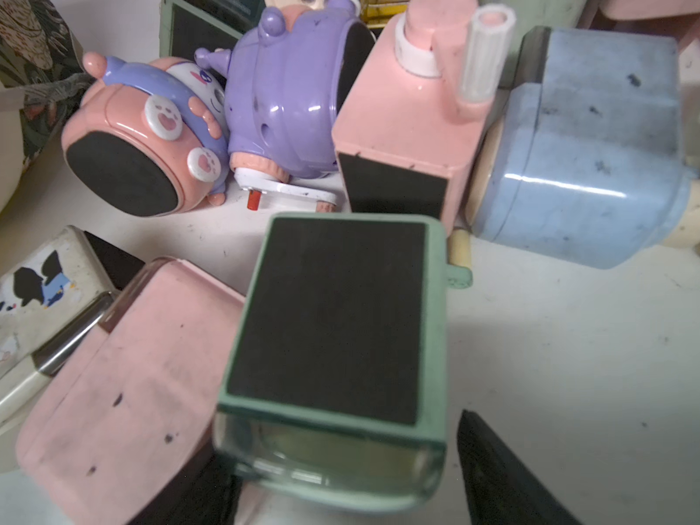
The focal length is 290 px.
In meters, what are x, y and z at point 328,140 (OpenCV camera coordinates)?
(-0.010, -0.053, 0.136)

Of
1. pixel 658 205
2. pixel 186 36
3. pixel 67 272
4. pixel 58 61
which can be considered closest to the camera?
pixel 658 205

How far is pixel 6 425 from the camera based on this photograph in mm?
113

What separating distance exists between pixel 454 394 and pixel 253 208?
0.453 feet

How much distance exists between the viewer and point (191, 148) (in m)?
0.14

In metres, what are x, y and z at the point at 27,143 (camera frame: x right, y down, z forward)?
(-0.220, -0.076, 0.203)

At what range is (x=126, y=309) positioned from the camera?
108 mm

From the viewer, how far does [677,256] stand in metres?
0.14

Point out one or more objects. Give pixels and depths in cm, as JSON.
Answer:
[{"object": "green sharpener", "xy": [335, 327], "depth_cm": 6.9}]

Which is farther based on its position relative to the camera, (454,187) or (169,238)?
(169,238)

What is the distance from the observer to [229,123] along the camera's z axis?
0.505 ft

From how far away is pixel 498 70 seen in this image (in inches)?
3.25

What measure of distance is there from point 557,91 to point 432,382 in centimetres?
11.7

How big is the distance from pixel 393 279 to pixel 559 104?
99 mm

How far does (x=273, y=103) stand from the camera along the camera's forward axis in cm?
13.3

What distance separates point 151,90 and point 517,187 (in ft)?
0.54

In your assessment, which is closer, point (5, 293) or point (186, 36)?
point (5, 293)

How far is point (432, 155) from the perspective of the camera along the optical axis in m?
0.10
